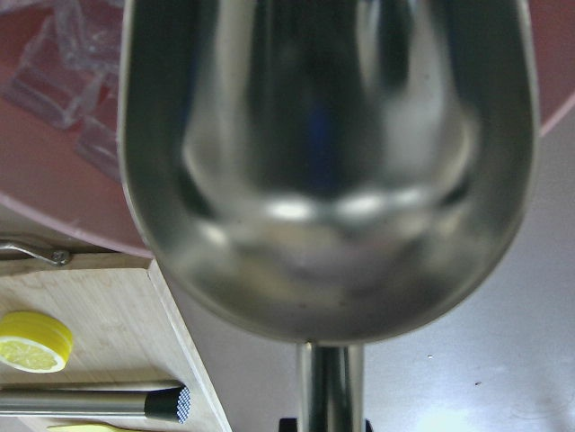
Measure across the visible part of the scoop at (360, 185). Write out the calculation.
Actual span: about 10.5 cm
Opposite edges: (125, 185), (529, 185)
Span in pixels = 529 - 125 = 404 px
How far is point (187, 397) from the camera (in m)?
0.404
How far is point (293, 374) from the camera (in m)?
0.417
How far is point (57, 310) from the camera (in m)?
0.327
